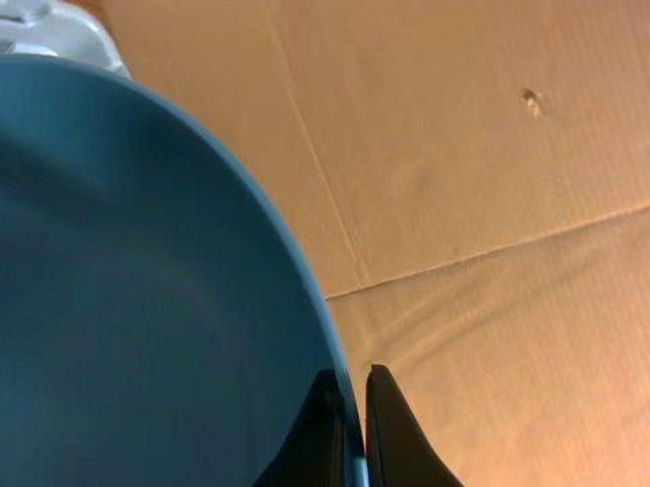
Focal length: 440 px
the spot at pixel (355, 295) depth (from camera): 46.0 cm.
the spot at pixel (417, 158) depth: 39.7 cm.
Distance (the spot at pixel (503, 272), the spot at pixel (259, 167)): 26.3 cm.
line length the spot at pixel (355, 295) to the spot at pixel (370, 145): 15.5 cm.
3D dist the spot at pixel (283, 58) to the spot at pixel (149, 57): 15.6 cm.
the spot at pixel (283, 58) depth estimate: 41.9 cm.
